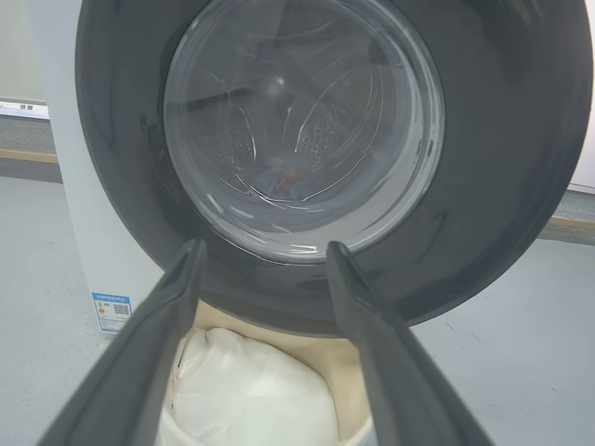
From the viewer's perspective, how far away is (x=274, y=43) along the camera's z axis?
1.107 feet

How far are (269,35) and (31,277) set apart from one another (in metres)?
0.812

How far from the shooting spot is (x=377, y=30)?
333 millimetres

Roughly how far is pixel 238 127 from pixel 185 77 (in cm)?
8.7

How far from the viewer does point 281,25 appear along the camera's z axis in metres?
0.326

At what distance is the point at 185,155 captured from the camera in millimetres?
393

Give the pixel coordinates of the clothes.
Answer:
[281, 180]

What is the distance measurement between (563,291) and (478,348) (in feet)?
1.691

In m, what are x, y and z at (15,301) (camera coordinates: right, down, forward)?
(-0.651, 0.183, 0.640)

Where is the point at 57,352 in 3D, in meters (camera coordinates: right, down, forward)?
(-0.481, 0.262, 0.571)

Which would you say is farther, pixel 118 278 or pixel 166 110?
pixel 118 278

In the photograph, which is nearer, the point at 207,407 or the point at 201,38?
the point at 201,38

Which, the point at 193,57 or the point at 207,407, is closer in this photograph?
the point at 193,57

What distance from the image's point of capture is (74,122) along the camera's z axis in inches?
12.97

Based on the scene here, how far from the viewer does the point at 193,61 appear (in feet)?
1.087

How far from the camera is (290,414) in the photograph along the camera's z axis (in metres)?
0.479

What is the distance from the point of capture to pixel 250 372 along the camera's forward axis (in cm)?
51.6

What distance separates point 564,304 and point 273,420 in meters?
1.021
